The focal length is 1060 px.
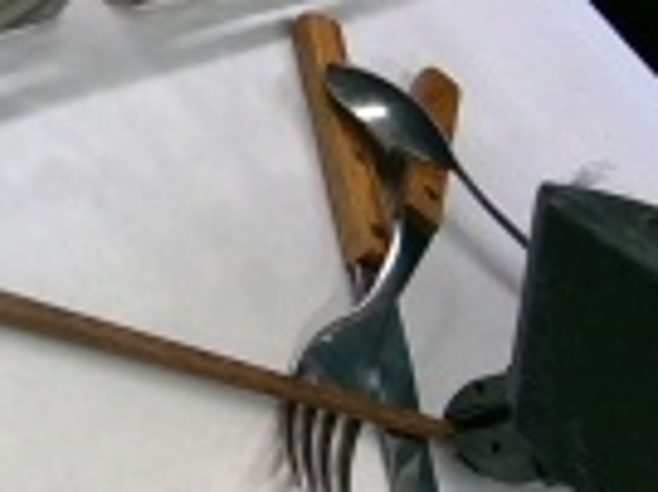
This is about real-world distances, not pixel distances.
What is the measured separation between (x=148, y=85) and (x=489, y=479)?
0.14 meters

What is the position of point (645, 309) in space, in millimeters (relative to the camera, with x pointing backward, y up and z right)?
(-90, -5, 23)

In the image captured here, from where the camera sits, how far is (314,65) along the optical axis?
35.4cm

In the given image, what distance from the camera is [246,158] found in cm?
31.8

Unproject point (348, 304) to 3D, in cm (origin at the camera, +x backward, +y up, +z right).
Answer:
(-31.4, -1.6, 0.4)

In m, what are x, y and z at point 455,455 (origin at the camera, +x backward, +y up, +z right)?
(-0.307, -0.056, 0.032)

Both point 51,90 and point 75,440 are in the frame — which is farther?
point 51,90

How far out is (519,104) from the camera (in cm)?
45.4

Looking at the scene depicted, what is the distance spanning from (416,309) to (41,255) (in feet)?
0.42

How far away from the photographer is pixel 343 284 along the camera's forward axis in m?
0.32

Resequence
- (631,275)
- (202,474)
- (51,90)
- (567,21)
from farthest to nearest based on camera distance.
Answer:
(567,21) → (51,90) → (202,474) → (631,275)

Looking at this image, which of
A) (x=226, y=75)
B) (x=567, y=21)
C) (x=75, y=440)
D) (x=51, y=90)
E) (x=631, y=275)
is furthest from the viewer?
(x=567, y=21)

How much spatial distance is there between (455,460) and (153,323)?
0.320 feet

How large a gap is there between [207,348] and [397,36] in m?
0.19

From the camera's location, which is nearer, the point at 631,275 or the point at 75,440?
the point at 631,275

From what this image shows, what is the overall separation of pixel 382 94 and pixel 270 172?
0.05m

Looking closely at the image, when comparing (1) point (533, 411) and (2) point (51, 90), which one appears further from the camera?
(2) point (51, 90)

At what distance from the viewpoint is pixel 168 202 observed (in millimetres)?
285

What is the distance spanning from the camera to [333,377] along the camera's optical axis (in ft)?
0.94

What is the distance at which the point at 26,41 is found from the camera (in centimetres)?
27.9

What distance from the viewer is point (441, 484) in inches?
11.88

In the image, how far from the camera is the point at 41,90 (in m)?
0.27

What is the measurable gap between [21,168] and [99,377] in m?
0.06
